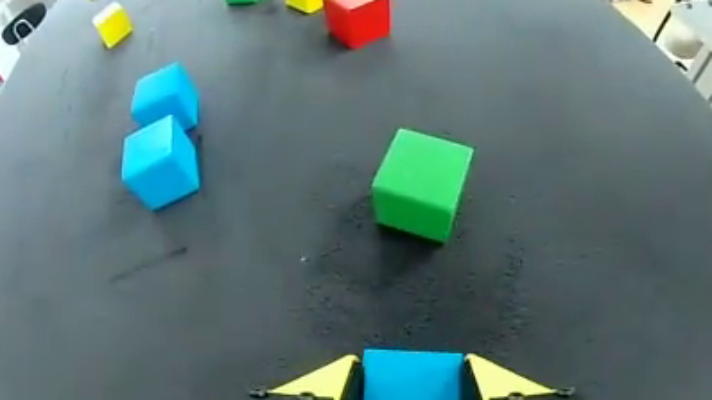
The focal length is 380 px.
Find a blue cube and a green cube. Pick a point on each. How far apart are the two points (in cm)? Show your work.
Blue cube: pixel (411, 399), depth ≈ 10.1 cm
Green cube: pixel (424, 183), depth ≈ 13.6 cm
Offset across the image ≈ 6.5 cm
Depth offset = 13.6 - 10.1 = 3.5 cm
Straight-line distance = √(offset across the image² + depth offset²) = √(6.5² + 3.5²) = 7.4 cm
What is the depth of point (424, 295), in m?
0.147
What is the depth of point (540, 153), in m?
0.180
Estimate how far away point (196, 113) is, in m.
0.190
